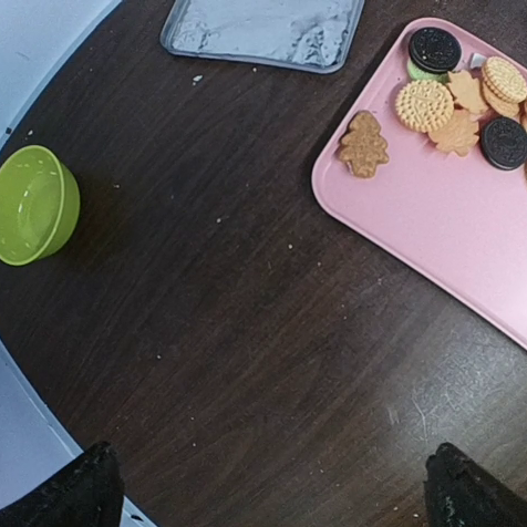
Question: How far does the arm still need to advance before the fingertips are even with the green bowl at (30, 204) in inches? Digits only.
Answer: 10

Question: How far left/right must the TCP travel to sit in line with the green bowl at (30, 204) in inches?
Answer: left 10

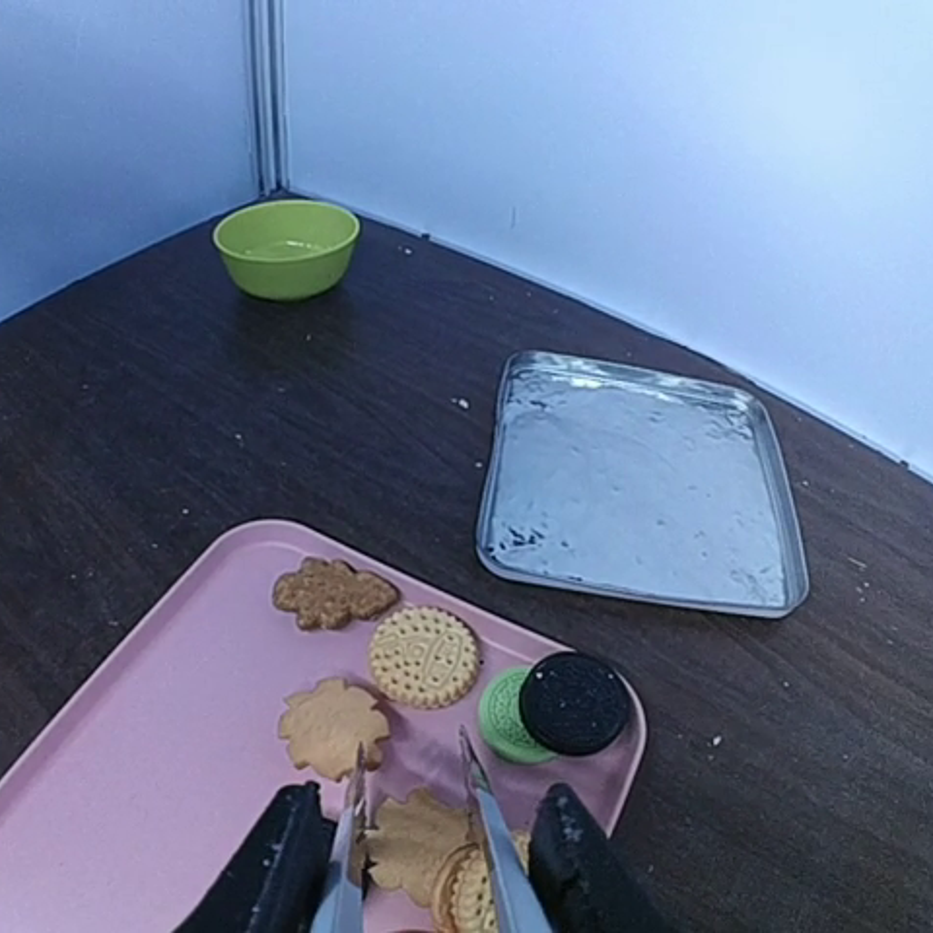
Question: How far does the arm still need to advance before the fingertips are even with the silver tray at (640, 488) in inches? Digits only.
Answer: 11

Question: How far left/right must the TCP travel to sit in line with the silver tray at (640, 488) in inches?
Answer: right 5

